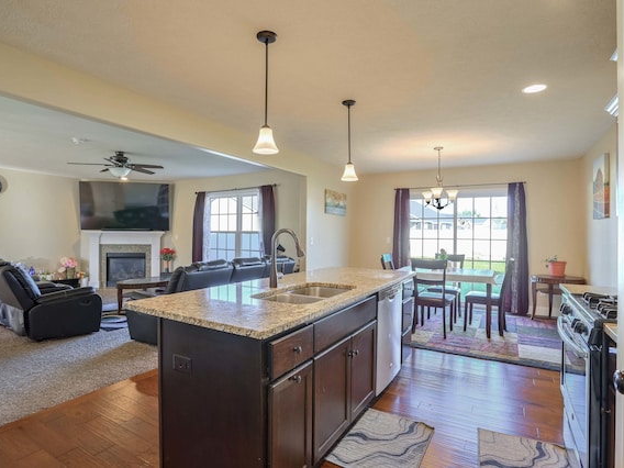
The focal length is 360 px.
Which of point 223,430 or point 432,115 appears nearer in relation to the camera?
point 223,430

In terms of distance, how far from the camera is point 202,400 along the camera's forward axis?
163 centimetres

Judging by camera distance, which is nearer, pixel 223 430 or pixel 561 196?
pixel 223 430

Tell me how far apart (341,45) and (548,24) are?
1209mm

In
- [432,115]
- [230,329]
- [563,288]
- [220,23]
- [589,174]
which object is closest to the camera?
[230,329]

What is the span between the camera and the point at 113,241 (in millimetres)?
7991

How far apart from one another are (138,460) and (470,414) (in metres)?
2.22

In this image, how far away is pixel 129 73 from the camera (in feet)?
8.99

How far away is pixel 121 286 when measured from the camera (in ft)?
16.5

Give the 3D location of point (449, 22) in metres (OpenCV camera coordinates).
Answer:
(0.80, -1.22, 2.05)

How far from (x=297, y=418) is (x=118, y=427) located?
4.64ft

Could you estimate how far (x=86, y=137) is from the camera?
15.1 feet

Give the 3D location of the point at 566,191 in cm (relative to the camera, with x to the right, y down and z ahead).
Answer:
(399, -66, 558)

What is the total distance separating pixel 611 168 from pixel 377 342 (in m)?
3.39

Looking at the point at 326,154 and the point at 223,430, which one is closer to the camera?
the point at 223,430

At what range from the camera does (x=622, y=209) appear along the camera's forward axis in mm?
1027

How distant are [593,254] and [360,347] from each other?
4.23m

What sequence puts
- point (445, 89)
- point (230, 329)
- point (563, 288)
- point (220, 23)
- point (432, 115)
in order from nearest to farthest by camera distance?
point (230, 329) < point (220, 23) < point (563, 288) < point (445, 89) < point (432, 115)

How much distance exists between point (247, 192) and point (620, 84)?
6.62m

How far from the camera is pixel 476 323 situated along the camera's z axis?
5.11 meters

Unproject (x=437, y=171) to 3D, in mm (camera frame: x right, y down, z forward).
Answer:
(2279, -1125, 6438)

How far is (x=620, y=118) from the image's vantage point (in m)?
1.02

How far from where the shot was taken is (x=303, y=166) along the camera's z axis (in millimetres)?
5449
